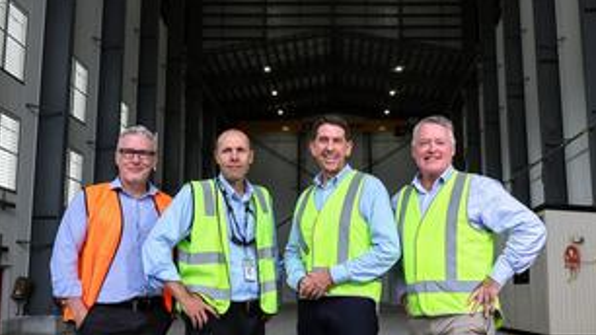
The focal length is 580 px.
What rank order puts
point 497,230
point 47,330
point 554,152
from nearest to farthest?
point 497,230 < point 47,330 < point 554,152

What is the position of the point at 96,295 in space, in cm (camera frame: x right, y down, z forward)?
(-93, 60, 272)

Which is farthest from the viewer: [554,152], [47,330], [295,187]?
[295,187]

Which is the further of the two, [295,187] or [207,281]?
[295,187]

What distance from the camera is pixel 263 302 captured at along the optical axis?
2.97m

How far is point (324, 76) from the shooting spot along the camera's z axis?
1528 inches

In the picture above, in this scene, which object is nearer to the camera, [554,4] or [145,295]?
[145,295]

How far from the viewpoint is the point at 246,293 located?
9.38 feet

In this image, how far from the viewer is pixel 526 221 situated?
2.65 meters

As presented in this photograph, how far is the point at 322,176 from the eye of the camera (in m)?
3.15

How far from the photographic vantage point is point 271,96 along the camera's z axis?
40676 mm

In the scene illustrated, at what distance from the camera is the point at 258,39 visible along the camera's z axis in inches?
1317

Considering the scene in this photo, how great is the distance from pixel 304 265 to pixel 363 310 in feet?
1.50

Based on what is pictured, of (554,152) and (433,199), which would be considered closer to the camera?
(433,199)

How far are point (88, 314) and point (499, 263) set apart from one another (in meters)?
1.93

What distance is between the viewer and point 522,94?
85.5 ft

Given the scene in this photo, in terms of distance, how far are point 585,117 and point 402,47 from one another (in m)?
14.9

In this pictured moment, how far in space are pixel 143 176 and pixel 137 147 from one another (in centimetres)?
15

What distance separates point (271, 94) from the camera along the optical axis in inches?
1588

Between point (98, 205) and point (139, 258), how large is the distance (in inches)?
12.8

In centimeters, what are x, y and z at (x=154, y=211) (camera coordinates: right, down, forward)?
(-74, 24, 307)

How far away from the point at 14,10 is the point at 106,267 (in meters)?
17.3

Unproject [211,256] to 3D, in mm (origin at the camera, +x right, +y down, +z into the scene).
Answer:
(-418, 440, 2826)
